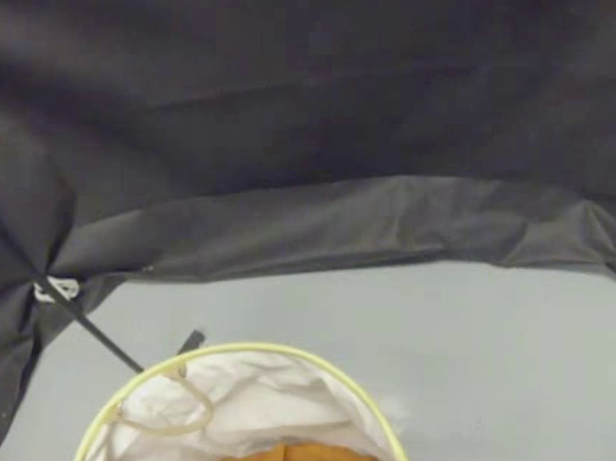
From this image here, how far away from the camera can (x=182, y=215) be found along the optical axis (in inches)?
45.60

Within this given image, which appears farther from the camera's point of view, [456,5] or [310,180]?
[310,180]

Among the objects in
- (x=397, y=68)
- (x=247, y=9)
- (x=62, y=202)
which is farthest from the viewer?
(x=62, y=202)

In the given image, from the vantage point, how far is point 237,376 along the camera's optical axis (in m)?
0.537

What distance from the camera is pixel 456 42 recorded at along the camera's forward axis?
2.406 ft

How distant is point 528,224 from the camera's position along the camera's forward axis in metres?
1.073

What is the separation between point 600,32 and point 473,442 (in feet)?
3.110

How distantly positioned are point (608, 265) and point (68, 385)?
1.486 meters

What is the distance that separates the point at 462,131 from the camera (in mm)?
924

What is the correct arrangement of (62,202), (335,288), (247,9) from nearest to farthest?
(247,9) < (62,202) < (335,288)

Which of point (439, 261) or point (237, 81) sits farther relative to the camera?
point (439, 261)

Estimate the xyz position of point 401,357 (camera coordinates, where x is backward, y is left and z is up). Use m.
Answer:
(-0.994, -0.216, -0.322)

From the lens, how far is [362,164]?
1.022 meters

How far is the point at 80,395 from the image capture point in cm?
101.7

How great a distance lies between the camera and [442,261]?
1.185 meters

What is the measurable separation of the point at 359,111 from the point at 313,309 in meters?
0.566

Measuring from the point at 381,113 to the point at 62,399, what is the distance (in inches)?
43.37

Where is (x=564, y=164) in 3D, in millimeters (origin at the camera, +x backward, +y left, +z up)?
(-939, -583, 194)

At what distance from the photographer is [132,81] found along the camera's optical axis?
2.489 feet

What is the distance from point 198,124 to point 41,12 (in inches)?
15.98

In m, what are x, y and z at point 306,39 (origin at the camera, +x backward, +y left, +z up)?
(-0.728, 0.000, 0.373)

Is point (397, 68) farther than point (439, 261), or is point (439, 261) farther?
point (439, 261)

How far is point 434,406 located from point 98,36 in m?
1.034
